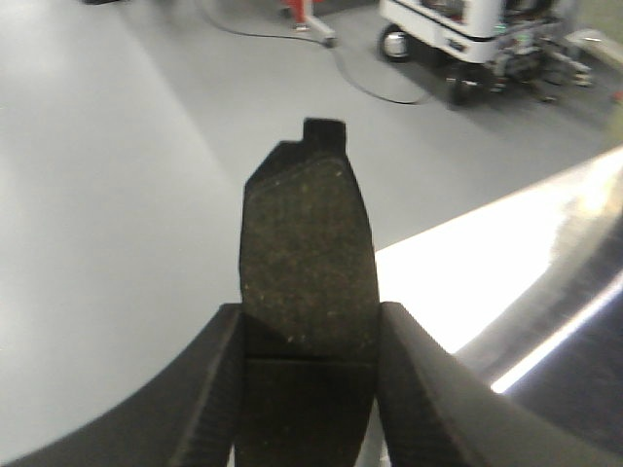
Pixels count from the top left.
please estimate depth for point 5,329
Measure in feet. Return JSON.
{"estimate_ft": 4.5}

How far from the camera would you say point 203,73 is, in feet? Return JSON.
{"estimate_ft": 8.2}

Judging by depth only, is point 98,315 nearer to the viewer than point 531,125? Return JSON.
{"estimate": true}

